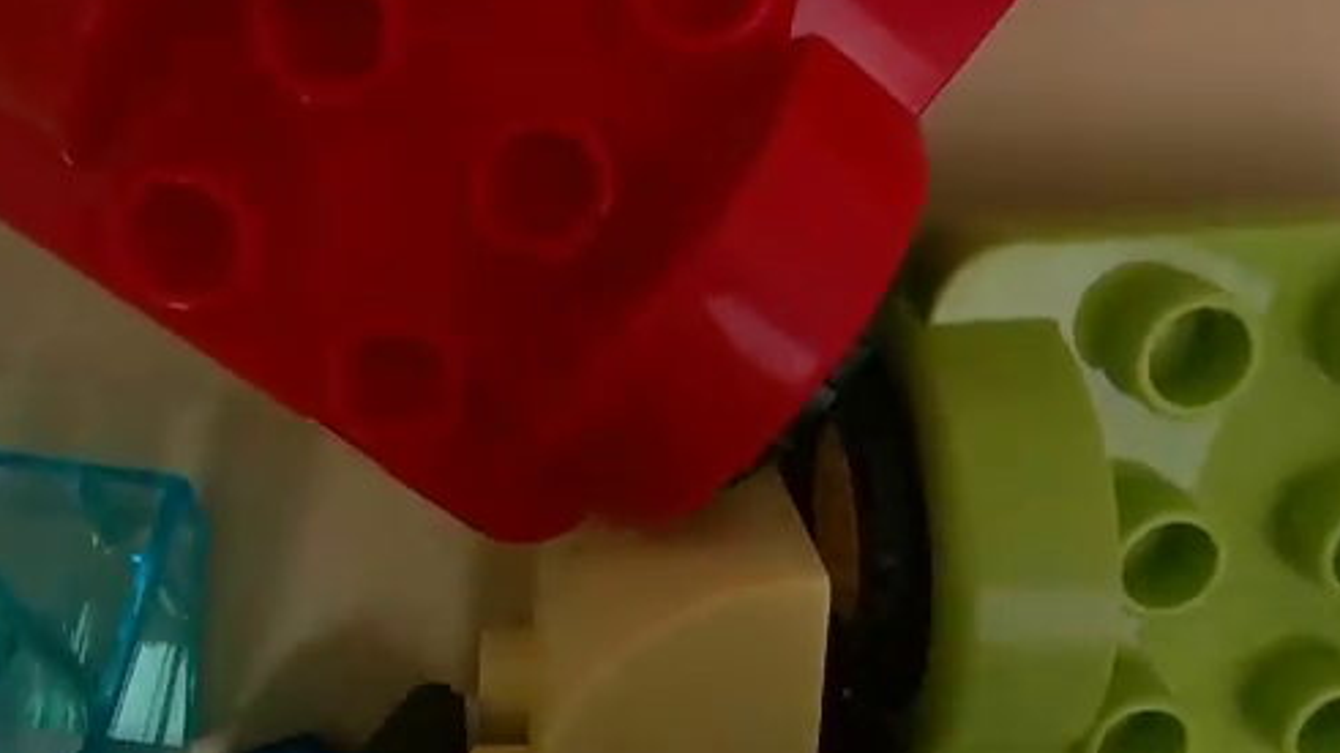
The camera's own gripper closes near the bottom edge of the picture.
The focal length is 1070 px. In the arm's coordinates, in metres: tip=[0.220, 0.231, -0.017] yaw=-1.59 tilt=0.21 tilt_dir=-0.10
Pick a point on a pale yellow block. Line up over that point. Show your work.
Pale yellow block: at (678, 748)
Going straight down, the gripper lands at: (610, 732)
Error right in the picture: about 0.004 m
Error up in the picture: about 0.012 m
Picture right, in the arm's axes = (cos(yaw), sin(yaw)) = (cos(-1.59), sin(-1.59)) = (-0.019, -1.000)
Picture up, in the arm's axes = (-sin(yaw), cos(yaw)) = (1.000, -0.019)
Move = error right * picture right + error up * picture up = 0.004 * (-0.019, -1.000) + 0.012 * (1.000, -0.019) = (0.012, -0.004) m
Target = tip + move = (0.220, 0.231) + (0.012, -0.004) = (0.232, 0.227) m
Length of the move = sqrt(0.012^2 + (-0.004)^2) = 0.013 m
Lined up already (within 0.02 m)? 0.013 < 0.02, so yes
